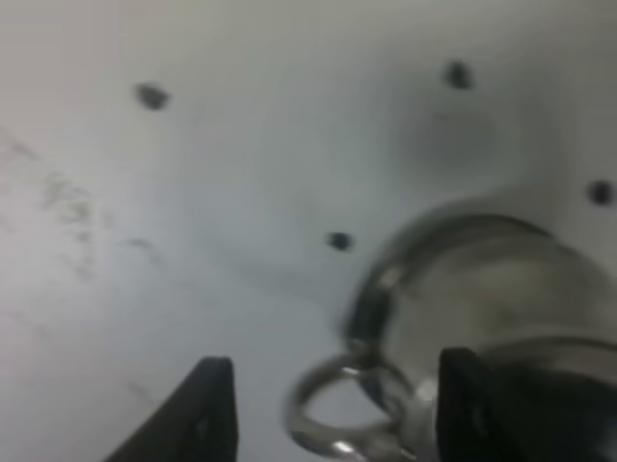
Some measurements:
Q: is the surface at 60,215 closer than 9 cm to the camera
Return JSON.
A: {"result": false}
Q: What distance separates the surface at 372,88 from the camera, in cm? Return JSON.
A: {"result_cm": 20.9}
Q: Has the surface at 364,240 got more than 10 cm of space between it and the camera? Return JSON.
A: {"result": true}
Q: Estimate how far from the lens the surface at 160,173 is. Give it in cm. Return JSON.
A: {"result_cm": 22.0}
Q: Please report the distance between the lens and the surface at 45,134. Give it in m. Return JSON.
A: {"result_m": 0.217}
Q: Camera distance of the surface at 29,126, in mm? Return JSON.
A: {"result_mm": 216}
